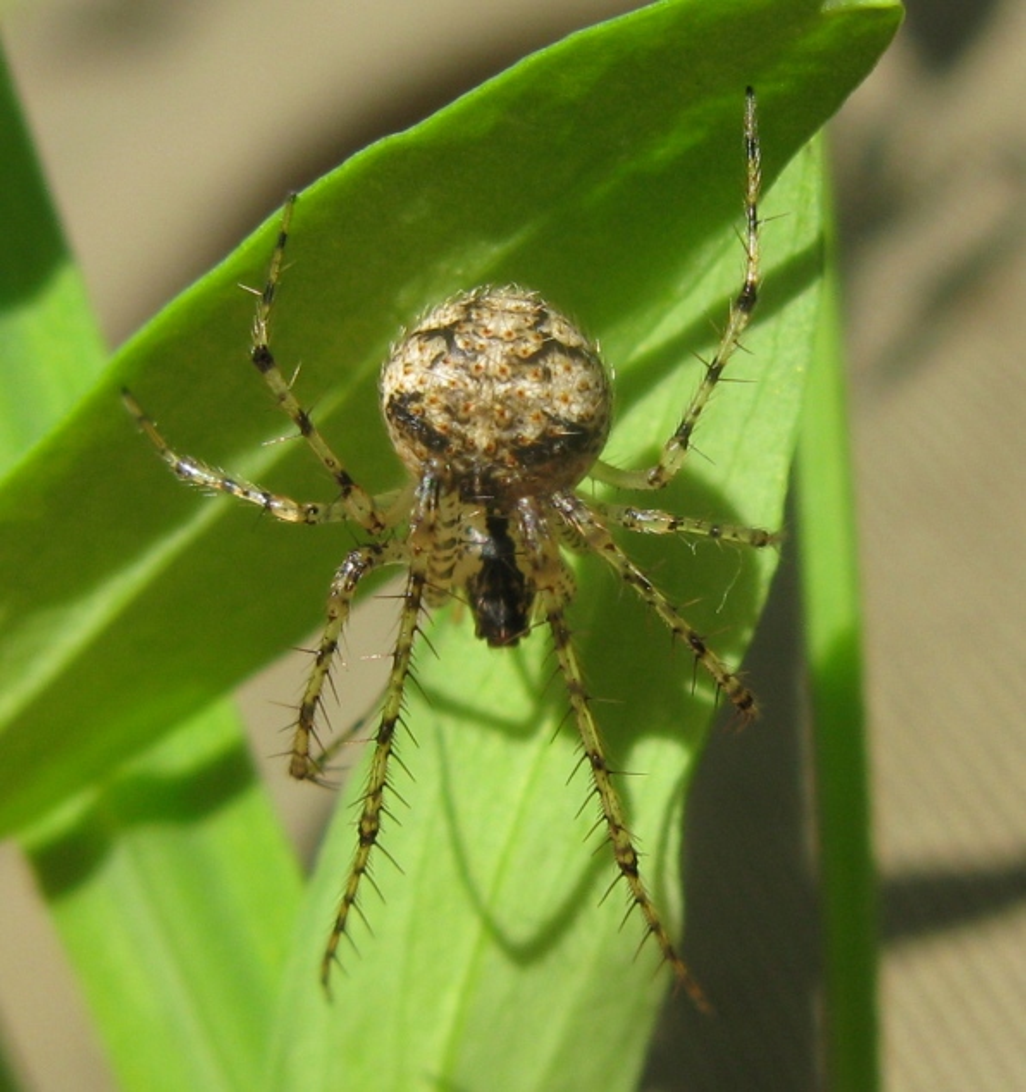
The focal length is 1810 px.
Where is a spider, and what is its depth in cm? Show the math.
Location: (494, 515)
Edge pixels: (322, 977), (749, 88)
Size in the image = √((749 − 322)² + (977 − 88)²) = 986 px
True size ≈ 1.3 cm
Depth = focal length × true size / size in the image = 1810 × 1.3 / 986 = 2.4 cm
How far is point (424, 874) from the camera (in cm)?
2.4
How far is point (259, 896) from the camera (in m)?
0.027
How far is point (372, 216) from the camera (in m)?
0.020
